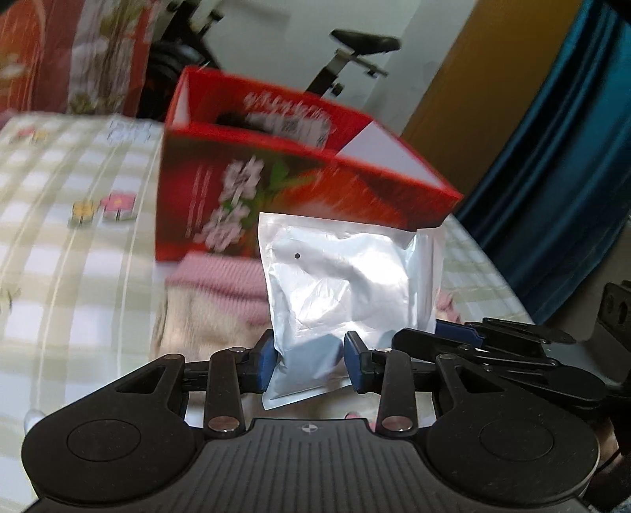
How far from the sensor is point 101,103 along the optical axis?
1.909 ft

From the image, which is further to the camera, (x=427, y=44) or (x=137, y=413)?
(x=427, y=44)

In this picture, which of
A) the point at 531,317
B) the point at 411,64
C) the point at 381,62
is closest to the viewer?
the point at 531,317

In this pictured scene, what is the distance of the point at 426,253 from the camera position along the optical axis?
19.1 centimetres

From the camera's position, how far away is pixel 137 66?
2.146 feet

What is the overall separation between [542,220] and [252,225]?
2.562 feet

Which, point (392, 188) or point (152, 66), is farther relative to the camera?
point (152, 66)

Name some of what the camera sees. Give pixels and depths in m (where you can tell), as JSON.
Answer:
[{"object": "blue curtain", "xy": [571, 157]}, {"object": "silver foil pouch", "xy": [343, 284], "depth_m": 0.161}]

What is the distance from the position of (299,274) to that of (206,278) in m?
0.103

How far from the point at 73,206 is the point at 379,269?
1.018 feet

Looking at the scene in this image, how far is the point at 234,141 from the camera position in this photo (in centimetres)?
18.0

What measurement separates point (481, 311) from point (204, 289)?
1.272 ft

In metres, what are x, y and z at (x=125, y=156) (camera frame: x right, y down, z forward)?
(-0.258, -0.153, 0.326)

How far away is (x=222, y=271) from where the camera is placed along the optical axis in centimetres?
23.1

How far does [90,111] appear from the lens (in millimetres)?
547

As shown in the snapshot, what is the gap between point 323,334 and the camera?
148 millimetres

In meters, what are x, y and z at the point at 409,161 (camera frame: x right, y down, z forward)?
(0.134, -0.145, 0.370)

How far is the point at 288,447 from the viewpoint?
5.2 centimetres
